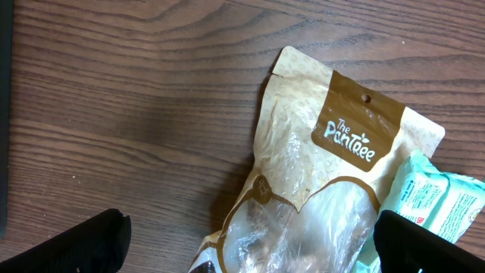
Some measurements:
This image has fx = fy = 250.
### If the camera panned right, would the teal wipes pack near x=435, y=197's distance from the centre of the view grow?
no

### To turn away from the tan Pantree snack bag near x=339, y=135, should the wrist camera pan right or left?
left

